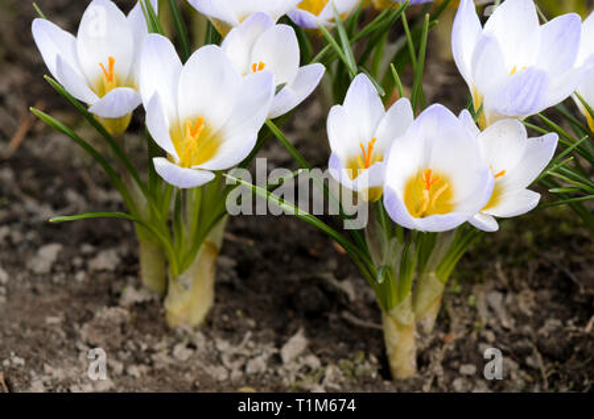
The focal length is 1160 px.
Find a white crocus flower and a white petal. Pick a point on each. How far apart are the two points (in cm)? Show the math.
White crocus flower: at (199, 110), depth: about 33.5 cm
White petal: at (160, 73), depth: about 33.1 cm
Difference across the image: about 1.5 cm
Depth difference = 33.5 - 33.1 = 0.4 cm
Total distance = sqrt(difference across the image^2 + depth difference^2) = sqrt(1.5^2 + 0.4^2) = 1.6 cm
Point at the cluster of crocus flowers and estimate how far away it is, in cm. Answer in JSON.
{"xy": [433, 162], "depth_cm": 32.3}
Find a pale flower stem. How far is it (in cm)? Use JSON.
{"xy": [196, 285], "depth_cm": 39.8}
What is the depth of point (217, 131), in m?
0.33
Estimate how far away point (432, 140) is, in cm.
32.0
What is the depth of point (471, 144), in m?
0.32
